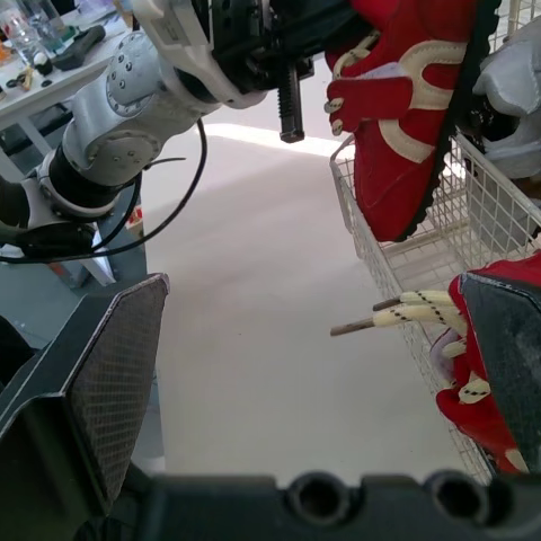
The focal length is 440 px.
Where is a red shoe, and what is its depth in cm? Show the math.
Position in the image: (400, 90)
Opposite edges: (334, 81), (454, 126)
Apparent size = √((454 - 334)² + (126 - 81)²) = 128 px
True size ≈ 6.3 cm
Depth = focal length · true size / apparent size = 440 · 6.3 / 128 = 21.7 cm
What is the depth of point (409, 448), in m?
0.277
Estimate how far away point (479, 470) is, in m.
0.254
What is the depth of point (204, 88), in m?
0.270
